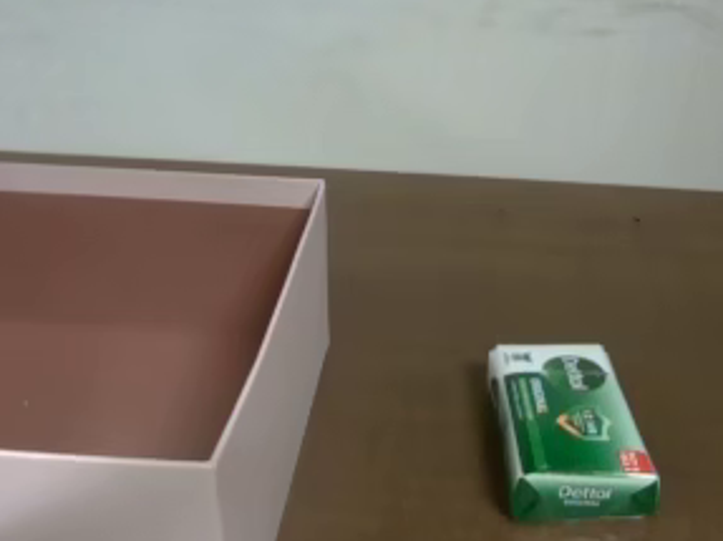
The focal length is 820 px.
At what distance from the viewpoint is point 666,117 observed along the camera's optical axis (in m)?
0.584

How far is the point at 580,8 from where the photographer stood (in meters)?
0.554

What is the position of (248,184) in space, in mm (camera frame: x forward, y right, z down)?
(384, -52, -40)

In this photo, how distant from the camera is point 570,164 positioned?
0.613m

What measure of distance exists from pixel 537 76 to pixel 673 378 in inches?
10.43

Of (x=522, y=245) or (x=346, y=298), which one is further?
(x=522, y=245)

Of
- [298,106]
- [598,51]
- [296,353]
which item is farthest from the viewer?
[298,106]

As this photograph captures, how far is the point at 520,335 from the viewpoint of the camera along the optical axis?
1.434 feet

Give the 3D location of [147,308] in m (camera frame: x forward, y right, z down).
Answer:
(0.432, -0.111, 0.020)

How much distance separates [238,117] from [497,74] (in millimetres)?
199

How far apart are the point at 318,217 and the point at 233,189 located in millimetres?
49

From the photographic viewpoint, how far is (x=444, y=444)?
363mm

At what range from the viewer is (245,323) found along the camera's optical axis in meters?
0.429

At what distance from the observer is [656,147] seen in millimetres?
596

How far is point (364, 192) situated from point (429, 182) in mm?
52

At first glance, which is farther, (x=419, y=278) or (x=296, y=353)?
(x=419, y=278)

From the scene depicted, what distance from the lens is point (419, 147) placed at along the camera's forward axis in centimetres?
62.2

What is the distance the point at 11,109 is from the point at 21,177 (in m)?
0.288

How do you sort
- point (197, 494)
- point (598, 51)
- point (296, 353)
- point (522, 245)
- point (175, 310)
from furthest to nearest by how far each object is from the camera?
point (598, 51)
point (522, 245)
point (175, 310)
point (296, 353)
point (197, 494)

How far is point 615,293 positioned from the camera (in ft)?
1.566

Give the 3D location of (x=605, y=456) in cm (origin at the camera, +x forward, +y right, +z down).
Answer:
(31.7, 9.6, 7.3)

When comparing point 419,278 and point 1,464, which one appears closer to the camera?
point 1,464

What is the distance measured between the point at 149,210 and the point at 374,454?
0.518 feet
